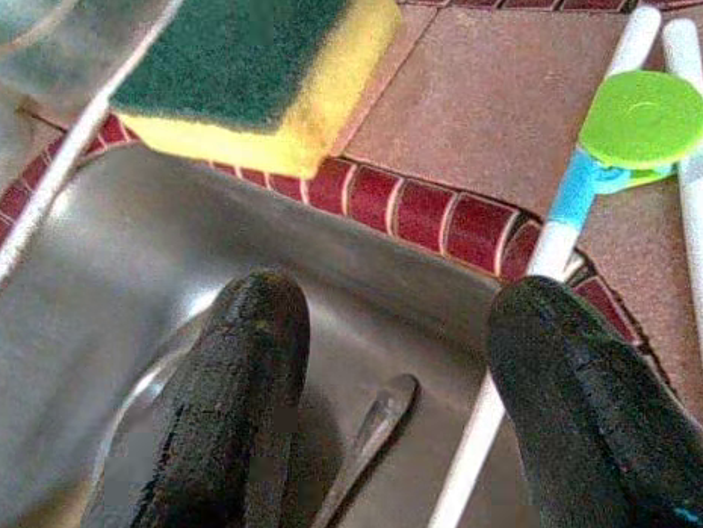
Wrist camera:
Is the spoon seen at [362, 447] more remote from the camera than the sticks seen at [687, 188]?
yes
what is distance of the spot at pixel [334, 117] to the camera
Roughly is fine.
20 cm
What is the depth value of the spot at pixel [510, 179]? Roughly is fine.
15 cm
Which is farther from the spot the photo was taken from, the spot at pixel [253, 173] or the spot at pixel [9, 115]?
the spot at pixel [9, 115]
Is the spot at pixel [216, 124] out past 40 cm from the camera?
no
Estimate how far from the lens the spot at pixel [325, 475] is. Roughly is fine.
32 cm
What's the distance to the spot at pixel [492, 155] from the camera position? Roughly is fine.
16 cm
